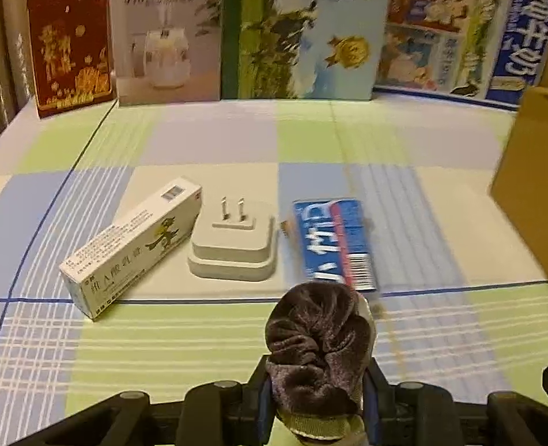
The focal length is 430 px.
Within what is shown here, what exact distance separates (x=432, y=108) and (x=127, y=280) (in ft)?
1.53

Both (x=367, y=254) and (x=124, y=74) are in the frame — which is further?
(x=124, y=74)

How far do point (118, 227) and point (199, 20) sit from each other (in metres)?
0.29

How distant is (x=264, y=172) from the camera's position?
41.7 cm

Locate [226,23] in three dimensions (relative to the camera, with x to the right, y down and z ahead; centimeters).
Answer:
(-6.0, -23.4, 46.8)

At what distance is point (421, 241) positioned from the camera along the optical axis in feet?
1.15

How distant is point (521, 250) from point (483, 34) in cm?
34.9

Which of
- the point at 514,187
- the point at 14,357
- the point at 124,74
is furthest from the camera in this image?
the point at 124,74

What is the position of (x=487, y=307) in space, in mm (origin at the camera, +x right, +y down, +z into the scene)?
(163, 63, 296)

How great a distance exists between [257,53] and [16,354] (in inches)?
16.28

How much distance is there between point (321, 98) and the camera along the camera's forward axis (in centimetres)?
54.9

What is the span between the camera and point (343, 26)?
0.48m

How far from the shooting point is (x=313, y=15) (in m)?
0.47

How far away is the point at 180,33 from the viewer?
0.47 meters

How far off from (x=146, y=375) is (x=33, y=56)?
42.1cm

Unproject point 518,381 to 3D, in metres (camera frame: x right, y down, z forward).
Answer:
(0.166, 0.106, 0.245)

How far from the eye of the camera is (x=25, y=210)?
36.2 cm

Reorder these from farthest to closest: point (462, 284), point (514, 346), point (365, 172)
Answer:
point (365, 172) → point (462, 284) → point (514, 346)

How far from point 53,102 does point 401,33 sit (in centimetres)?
46.5

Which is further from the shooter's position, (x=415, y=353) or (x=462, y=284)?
(x=462, y=284)

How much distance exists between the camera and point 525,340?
0.891 feet

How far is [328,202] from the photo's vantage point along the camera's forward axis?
0.31 meters
